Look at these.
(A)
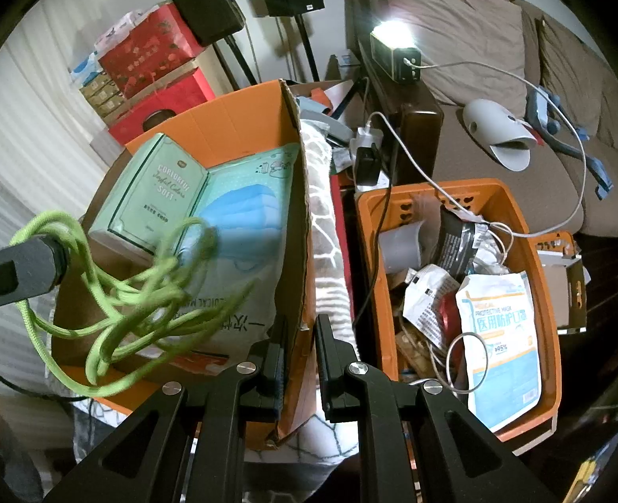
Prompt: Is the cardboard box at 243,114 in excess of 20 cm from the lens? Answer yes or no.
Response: Yes

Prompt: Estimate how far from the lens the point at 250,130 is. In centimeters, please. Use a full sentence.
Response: The point at 250,130 lies at roughly 26.0 cm from the camera.

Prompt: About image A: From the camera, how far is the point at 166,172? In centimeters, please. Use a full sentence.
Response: The point at 166,172 has a depth from the camera of 21.0 cm.

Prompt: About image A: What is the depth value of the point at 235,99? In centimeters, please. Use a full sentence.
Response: The photo places the point at 235,99 at a depth of 22.4 cm.

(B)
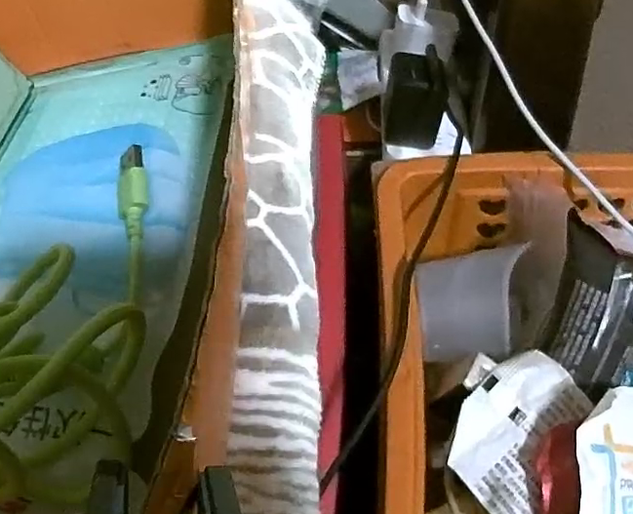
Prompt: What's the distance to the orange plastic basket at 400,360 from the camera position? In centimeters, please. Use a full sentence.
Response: Measured from the camera, the orange plastic basket at 400,360 is 27.9 cm away.

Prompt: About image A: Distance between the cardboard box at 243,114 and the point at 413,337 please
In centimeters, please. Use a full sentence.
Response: Going straight from the cardboard box at 243,114 to the point at 413,337 covers 32.0 cm.

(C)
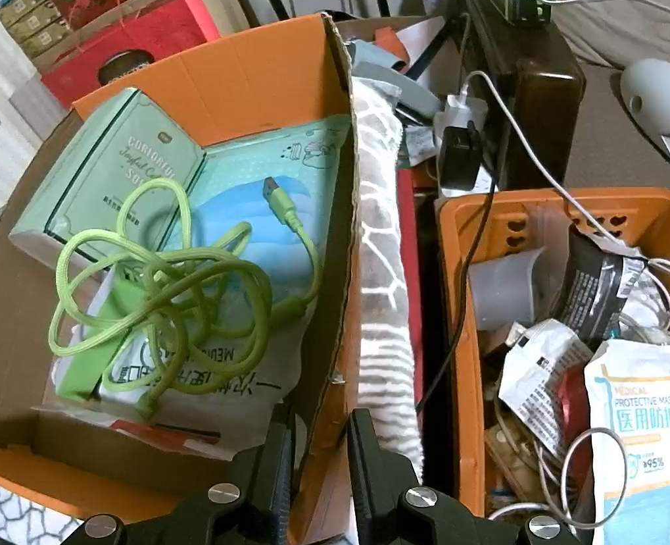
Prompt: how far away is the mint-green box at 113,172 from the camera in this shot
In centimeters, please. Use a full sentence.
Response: The range from the camera to the mint-green box at 113,172 is 22.2 cm.

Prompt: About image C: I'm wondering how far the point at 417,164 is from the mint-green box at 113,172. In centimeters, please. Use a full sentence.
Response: The Euclidean distance from the mint-green box at 113,172 to the point at 417,164 measures 39.8 cm.

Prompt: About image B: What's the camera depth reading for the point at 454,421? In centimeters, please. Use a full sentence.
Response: The distance from the camera to the point at 454,421 is 28.7 cm.

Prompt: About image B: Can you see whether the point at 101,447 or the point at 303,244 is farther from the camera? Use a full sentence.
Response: Of the point at 101,447 and the point at 303,244, the one with the larger depth is the point at 303,244.

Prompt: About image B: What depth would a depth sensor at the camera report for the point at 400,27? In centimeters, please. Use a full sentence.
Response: The camera is separated from the point at 400,27 by 48.3 cm.

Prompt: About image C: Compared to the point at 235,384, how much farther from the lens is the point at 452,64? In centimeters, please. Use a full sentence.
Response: The point at 452,64 sits deeper in the scene than the point at 235,384, by 40.4 cm.

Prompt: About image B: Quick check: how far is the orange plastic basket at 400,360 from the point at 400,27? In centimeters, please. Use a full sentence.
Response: The segment joining the orange plastic basket at 400,360 and the point at 400,27 has a length of 31.7 cm.

